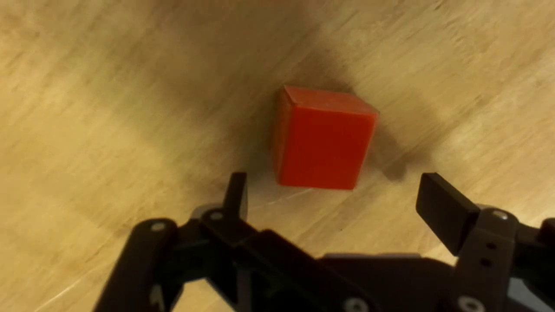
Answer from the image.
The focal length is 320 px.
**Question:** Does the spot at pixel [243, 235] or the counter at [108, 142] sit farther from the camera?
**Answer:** the counter at [108, 142]

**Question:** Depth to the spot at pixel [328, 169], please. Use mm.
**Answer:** 136 millimeters

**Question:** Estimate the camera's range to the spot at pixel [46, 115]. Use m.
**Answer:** 0.134 meters

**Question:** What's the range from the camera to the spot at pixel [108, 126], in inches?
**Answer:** 5.5 inches

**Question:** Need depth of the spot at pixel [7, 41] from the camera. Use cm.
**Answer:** 12.0 centimeters

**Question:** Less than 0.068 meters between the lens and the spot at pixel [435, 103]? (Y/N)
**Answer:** N

